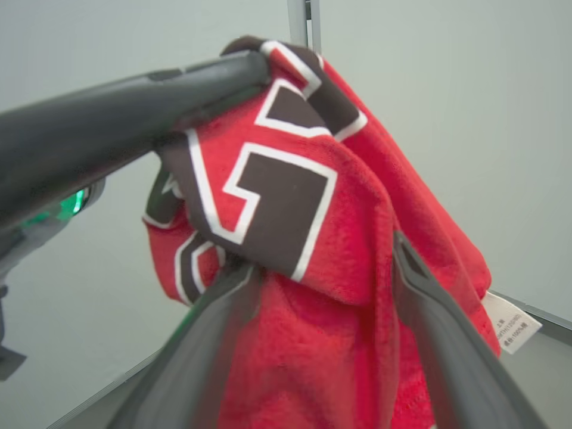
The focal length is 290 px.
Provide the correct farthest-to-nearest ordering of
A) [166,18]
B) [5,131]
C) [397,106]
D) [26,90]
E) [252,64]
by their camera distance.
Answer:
1. [397,106]
2. [166,18]
3. [26,90]
4. [252,64]
5. [5,131]

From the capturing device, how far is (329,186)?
0.09 meters

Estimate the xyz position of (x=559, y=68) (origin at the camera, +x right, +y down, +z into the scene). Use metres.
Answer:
(0.410, -0.221, 0.386)

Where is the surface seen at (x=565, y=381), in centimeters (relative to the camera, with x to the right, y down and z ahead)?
(54.8, 32.9, 50.2)

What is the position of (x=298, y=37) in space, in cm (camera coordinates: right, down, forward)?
(2.7, -37.2, 60.9)

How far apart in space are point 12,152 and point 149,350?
25.15 inches

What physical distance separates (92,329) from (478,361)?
24.21 inches

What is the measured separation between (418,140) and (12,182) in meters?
0.64

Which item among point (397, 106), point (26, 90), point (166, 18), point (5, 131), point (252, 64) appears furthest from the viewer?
point (397, 106)

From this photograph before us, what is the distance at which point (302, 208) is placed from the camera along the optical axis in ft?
0.30

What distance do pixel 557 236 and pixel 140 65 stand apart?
0.76 metres

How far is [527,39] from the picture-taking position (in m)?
0.40

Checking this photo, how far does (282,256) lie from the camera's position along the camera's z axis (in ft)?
0.30

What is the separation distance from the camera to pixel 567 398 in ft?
1.56

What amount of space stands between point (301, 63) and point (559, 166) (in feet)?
1.85

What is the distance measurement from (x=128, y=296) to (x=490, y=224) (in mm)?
703

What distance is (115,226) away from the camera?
490 mm

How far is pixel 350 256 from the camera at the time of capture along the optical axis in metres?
0.10

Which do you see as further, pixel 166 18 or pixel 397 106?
pixel 397 106

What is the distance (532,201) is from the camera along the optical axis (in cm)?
48.2

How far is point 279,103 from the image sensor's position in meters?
0.10

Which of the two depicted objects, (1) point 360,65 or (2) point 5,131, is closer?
(2) point 5,131

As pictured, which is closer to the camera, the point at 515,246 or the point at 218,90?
the point at 218,90
